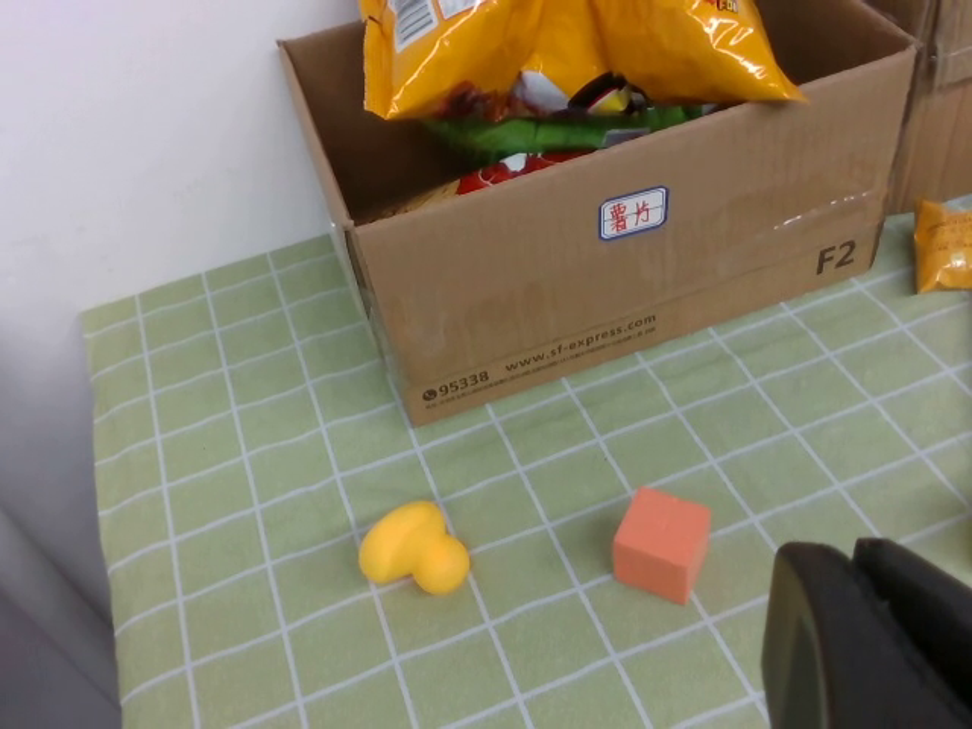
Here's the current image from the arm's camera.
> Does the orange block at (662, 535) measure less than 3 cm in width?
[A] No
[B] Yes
A
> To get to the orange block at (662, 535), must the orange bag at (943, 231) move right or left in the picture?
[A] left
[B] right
A
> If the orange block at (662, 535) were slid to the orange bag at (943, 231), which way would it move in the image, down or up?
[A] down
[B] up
B
